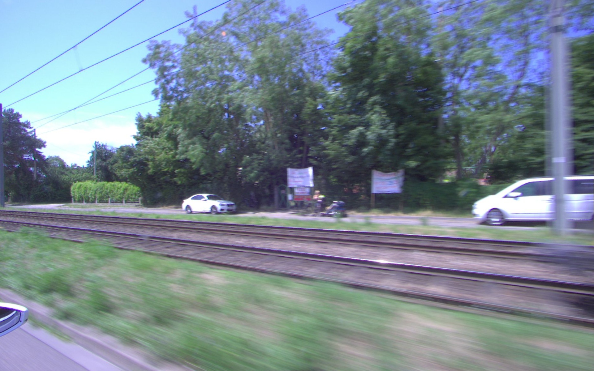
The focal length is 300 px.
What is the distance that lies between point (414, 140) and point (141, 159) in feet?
79.4

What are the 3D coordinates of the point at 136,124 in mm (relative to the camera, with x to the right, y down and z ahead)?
(-16368, -6498, 30918)

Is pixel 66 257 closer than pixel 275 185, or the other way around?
pixel 66 257

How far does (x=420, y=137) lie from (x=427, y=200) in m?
3.48

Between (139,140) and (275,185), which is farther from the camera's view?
(139,140)

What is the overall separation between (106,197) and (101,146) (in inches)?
1128

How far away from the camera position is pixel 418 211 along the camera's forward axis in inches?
668

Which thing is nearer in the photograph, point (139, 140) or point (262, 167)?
point (262, 167)

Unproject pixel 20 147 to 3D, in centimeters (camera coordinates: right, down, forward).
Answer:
(-4215, -632, 4620)

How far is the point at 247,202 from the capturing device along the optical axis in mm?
24205

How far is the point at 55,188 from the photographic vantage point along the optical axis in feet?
162

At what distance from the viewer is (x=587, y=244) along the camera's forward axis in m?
3.23

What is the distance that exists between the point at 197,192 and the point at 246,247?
842 inches

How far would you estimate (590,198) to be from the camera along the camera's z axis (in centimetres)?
326

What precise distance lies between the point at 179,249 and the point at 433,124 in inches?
591

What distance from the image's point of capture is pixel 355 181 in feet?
64.0

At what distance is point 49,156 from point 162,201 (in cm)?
3693

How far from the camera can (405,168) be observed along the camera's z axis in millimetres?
17846

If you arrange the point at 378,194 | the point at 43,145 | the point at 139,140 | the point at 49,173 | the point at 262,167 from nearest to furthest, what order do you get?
1. the point at 378,194
2. the point at 262,167
3. the point at 139,140
4. the point at 43,145
5. the point at 49,173

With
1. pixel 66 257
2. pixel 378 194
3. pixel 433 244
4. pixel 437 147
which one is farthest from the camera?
pixel 378 194

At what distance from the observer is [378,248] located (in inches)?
311

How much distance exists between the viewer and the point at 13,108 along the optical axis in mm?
44821

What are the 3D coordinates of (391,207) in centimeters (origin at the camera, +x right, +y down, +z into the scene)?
(564, 94, 1830)
